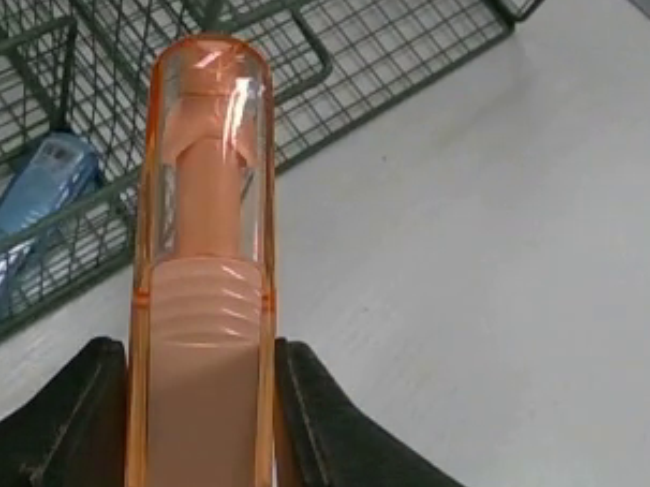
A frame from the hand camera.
Which is at a greater distance from the camera, pixel x=196, y=393 or pixel x=513, y=410? -> pixel x=513, y=410
how far between pixel x=513, y=410 and pixel x=196, y=393
Say it as you would aloud. -> two hundred fifty-two millimetres
Depth-wise, which is further back, pixel x=219, y=228 or pixel x=545, y=410? -> pixel x=545, y=410
What's the distance from my viewpoint to pixel x=500, y=391? Say it as you would aloud. -> three hundred fifty-nine millimetres
Depth estimate for pixel x=20, y=234, please. Say it as you would aloud. -> two hundred seventy-two millimetres
Looking at this photo, what's the depth of pixel x=273, y=31? Say it as you would aloud. -> three hundred eighty-six millimetres
How far apart are pixel x=219, y=228 and pixel x=545, y=410 in real space, point to point? Say it as you would aloud. -> two hundred sixty-three millimetres
What is the distance between pixel x=20, y=234 and pixel x=273, y=31, measured point to point? Say it as you would aloud. -> one hundred sixty-seven millimetres
